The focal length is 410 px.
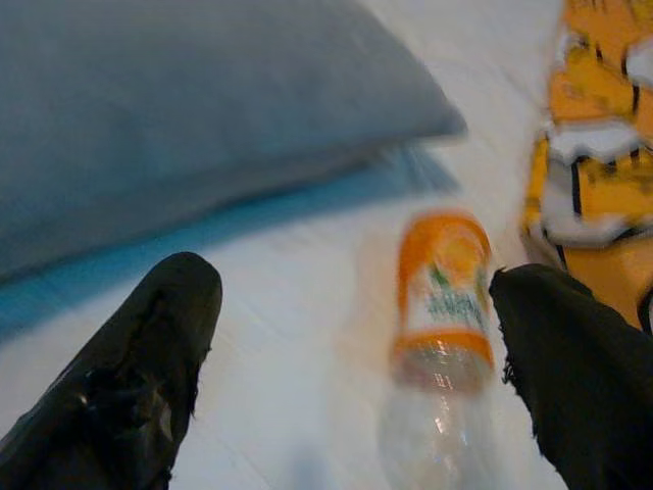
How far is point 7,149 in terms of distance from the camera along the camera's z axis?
0.192 meters

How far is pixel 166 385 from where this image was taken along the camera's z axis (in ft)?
0.227

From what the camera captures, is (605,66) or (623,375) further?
(605,66)

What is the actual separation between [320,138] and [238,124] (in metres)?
0.053

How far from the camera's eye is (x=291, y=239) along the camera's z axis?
0.300 m

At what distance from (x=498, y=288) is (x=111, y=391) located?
0.279 feet

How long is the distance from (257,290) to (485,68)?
387 millimetres

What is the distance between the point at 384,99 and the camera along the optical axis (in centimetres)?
27.5

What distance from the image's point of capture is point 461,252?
247mm

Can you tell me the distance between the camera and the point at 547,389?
0.257 feet

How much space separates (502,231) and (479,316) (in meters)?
0.119

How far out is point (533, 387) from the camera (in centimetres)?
8.4

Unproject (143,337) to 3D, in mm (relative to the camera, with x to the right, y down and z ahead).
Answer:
(-30, 16, 68)

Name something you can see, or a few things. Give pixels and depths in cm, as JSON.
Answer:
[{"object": "bottle", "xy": [441, 307], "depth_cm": 22.5}]

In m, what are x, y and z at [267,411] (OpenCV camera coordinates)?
(-0.033, 0.095, 0.229)

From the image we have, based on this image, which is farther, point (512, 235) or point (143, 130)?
point (512, 235)

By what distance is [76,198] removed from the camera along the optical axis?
0.213 meters

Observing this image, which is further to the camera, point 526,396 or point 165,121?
point 165,121
